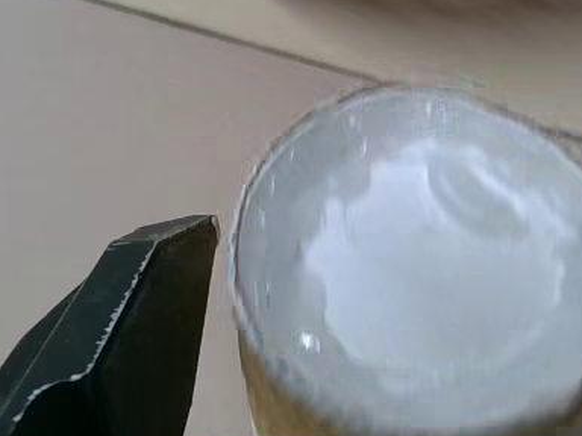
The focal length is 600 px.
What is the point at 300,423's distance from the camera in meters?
0.079

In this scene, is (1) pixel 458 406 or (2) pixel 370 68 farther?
(2) pixel 370 68

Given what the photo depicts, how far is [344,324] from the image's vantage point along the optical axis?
0.247 ft

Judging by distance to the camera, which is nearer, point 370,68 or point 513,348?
point 513,348

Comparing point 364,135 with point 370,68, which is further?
point 370,68

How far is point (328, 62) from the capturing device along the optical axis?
0.667 ft

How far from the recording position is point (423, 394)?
6.9 cm

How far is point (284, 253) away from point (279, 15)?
16.0 cm

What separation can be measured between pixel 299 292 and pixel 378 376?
0.047ft

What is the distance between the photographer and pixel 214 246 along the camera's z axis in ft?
0.346

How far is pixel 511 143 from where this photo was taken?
87 millimetres

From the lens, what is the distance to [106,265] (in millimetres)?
74

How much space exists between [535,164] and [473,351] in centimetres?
3.1

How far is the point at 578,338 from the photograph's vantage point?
0.229 feet

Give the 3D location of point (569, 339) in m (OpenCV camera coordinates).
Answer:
(0.034, 0.015, 0.070)

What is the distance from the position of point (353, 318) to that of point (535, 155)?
0.037 metres

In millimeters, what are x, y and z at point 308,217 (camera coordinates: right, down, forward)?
(3, 0, 82)

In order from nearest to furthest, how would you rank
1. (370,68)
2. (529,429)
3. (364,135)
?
(529,429) < (364,135) < (370,68)

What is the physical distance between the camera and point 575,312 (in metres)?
0.071

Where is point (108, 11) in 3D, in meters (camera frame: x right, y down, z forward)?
(-0.067, -0.077, 0.229)

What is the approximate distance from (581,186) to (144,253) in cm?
6.1

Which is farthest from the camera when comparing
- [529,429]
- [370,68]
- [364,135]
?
[370,68]

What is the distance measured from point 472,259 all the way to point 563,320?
14mm
